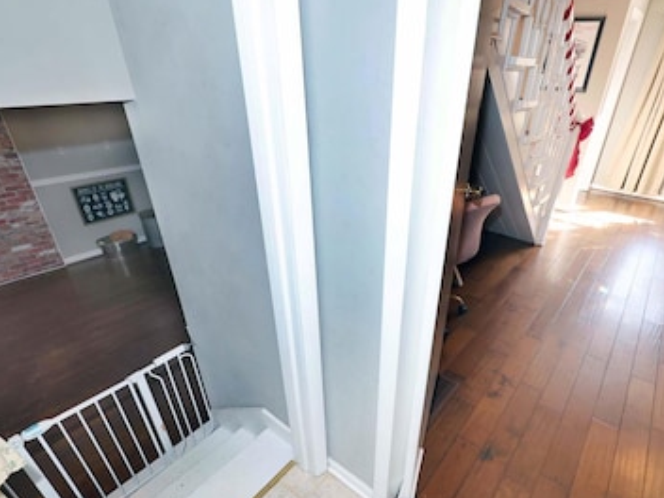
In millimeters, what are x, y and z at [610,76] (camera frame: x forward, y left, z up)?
(3862, -3018, 1801)

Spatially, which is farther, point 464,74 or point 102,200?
point 102,200

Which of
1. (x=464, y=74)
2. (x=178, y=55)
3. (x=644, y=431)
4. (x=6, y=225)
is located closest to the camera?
(x=464, y=74)

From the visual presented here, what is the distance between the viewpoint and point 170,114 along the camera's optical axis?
4.39ft

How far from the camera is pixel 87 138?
478 cm

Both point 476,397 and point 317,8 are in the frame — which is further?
point 476,397

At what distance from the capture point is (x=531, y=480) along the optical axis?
1321 millimetres

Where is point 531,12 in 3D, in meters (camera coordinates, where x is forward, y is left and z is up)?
(1.97, -1.06, 1.19)

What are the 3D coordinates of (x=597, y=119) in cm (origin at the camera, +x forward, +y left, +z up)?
(408, -306, 143)

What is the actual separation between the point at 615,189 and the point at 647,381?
4024 millimetres

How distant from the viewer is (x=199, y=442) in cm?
213

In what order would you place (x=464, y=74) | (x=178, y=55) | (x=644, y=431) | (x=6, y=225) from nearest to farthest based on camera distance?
(x=464, y=74) → (x=178, y=55) → (x=644, y=431) → (x=6, y=225)

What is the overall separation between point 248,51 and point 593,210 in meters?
4.80

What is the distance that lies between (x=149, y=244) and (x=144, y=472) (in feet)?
11.5

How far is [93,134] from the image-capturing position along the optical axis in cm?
482

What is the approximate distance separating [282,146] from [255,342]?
0.90 metres

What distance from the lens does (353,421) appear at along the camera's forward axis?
1.22 metres

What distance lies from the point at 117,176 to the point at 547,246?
4925 mm

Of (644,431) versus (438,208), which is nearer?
(438,208)

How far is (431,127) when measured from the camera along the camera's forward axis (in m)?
0.75

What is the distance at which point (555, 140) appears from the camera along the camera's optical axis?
2.96 m

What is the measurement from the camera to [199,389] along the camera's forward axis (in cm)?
262

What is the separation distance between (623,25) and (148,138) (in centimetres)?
455
